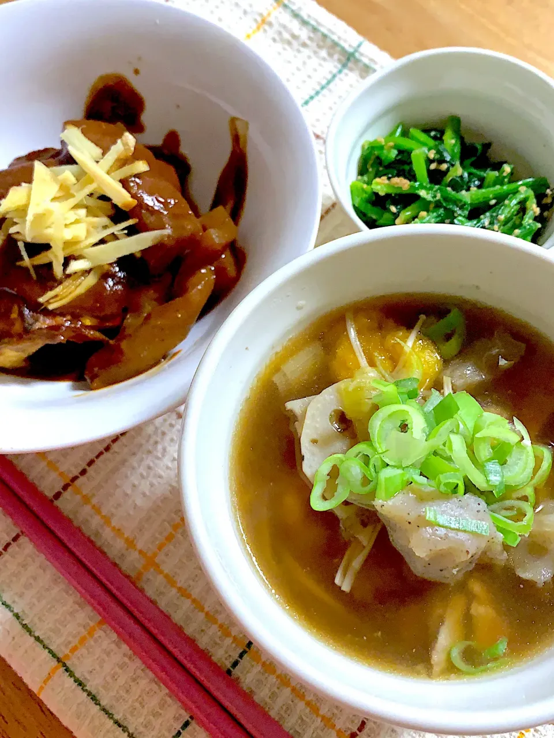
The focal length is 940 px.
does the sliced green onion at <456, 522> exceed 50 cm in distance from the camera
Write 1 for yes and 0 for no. 0
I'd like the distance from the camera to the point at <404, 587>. Its depth is about 31.9 cm.
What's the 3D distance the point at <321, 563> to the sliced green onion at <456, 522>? Straight line: 5.1 cm.
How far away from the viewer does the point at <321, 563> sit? 32.3 cm from the camera.
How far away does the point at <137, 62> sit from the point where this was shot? 40.1 cm or so.
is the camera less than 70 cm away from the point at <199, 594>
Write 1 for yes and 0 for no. 1
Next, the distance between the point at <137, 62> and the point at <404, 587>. Somewhere around 24.4 cm.
